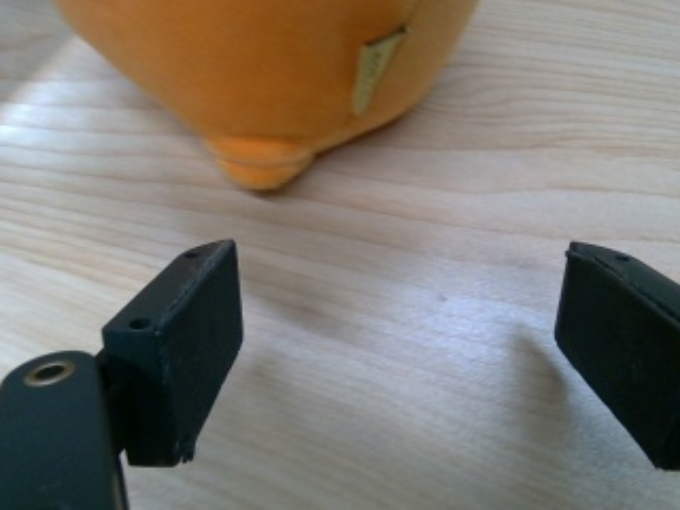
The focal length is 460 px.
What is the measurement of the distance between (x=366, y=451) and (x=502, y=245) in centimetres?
6.3

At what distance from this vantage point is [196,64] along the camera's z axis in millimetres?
95

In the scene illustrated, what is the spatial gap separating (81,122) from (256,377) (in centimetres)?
10.9

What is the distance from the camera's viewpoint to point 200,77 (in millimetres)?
98

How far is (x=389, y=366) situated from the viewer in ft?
0.357

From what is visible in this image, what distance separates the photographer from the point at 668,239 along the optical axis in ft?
0.394

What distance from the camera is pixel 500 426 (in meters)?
0.100

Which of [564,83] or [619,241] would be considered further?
[564,83]

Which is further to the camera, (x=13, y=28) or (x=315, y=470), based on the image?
(x=13, y=28)

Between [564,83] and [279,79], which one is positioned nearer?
[279,79]

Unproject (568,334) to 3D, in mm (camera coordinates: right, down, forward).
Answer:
(49, 17, 97)

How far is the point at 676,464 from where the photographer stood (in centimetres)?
6.7

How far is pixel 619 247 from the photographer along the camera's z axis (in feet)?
0.393

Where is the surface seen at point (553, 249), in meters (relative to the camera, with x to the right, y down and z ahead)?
(0.057, -0.001, 0.121)

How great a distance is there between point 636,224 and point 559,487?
73 millimetres

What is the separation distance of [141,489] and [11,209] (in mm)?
93

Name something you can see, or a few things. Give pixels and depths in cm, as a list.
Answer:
- small tag [375,69]: 9.3 cm

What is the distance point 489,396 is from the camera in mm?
104
